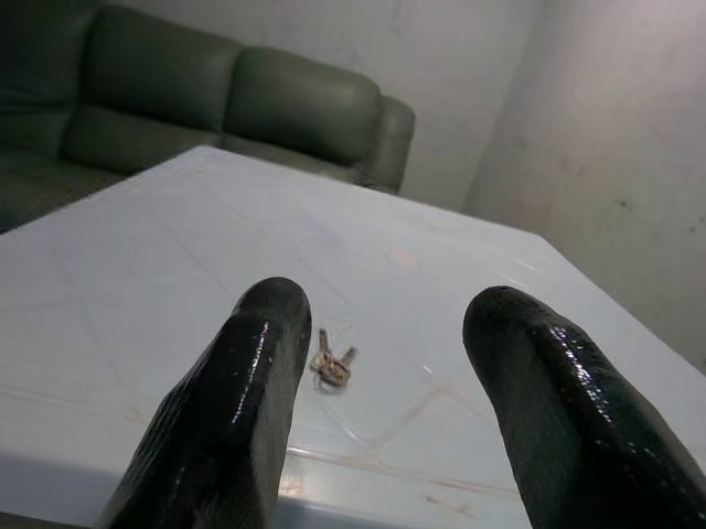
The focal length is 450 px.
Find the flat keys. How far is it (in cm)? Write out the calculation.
Position in the image: (332, 365)
Opposite edges: (315, 355), (349, 364)
Size in the image = √((349 − 315)² + (364 − 355)²) = 35 px
Physical size ≈ 2.7 cm
Depth = focal length × physical size ÷ size in the image = 450 × 2.7 ÷ 35 = 34.7 cm
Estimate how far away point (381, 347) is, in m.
0.385
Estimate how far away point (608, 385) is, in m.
0.065
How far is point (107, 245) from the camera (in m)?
0.417
